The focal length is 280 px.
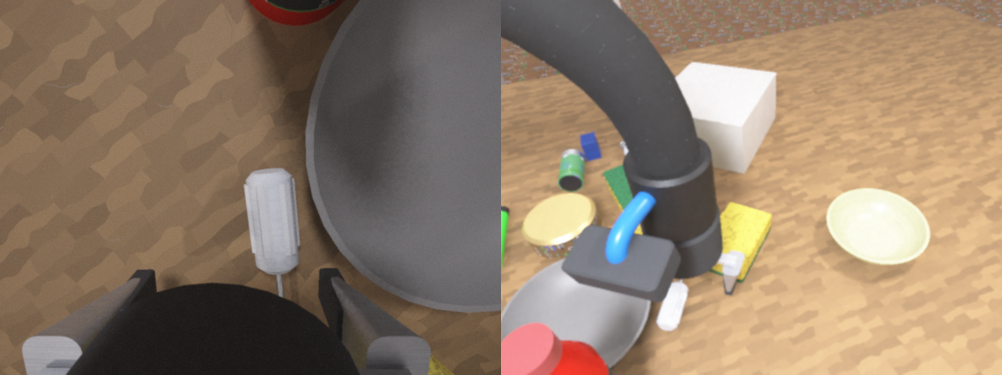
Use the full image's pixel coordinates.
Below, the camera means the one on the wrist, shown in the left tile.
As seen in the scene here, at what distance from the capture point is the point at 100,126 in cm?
13.5

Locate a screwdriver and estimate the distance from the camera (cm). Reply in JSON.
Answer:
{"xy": [273, 222], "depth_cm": 12.1}

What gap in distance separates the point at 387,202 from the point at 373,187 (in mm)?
11

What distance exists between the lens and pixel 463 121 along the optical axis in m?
0.130

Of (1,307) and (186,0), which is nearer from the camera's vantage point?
(186,0)

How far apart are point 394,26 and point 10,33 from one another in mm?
166

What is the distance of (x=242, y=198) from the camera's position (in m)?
0.141

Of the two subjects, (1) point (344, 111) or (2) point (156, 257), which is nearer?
(1) point (344, 111)

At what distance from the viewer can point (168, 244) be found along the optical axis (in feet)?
0.480

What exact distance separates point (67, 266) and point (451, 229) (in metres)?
0.195

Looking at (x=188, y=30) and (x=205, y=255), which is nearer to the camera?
(x=188, y=30)

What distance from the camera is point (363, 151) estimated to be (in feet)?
0.431

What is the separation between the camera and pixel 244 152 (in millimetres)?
137

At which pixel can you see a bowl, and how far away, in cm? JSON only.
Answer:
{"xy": [413, 148], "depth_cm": 13.2}

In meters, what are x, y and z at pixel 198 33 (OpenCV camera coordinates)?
(-0.024, -0.069, 0.126)

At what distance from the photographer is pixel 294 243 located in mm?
128

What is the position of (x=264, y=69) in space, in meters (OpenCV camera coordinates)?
(0.006, -0.054, 0.129)

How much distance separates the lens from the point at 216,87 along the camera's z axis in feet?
0.430

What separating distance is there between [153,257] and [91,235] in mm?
34
